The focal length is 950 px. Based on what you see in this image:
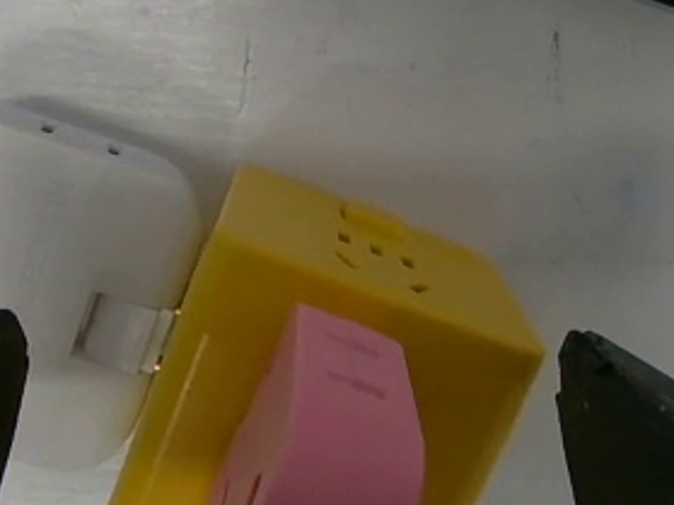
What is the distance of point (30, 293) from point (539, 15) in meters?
0.116

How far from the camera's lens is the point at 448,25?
0.196 m

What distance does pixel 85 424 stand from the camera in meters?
0.185

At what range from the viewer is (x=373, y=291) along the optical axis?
151 mm

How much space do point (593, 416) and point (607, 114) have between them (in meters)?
0.090

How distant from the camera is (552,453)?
22.4 cm

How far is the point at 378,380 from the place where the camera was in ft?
0.391

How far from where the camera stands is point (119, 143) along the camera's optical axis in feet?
0.594

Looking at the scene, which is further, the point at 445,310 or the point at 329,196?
the point at 329,196

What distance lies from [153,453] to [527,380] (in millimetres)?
63

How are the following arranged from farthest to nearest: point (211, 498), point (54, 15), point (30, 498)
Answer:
point (30, 498), point (54, 15), point (211, 498)

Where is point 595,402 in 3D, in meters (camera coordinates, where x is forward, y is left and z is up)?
(0.131, -0.036, -0.021)

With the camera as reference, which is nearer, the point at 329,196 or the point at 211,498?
the point at 211,498

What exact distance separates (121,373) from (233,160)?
51 millimetres

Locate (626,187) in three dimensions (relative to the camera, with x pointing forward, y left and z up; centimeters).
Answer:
(20.6, -6.3, 1.4)

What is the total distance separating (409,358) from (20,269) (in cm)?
7.4

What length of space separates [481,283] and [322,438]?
8.5 cm

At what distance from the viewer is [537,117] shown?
0.201 metres

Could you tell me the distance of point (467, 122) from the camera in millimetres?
201

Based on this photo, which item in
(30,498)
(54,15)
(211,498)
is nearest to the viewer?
(211,498)

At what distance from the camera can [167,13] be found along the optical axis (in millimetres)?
193

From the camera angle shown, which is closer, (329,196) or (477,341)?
(477,341)

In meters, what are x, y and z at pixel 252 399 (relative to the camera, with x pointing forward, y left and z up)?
(0.148, 0.013, -0.023)
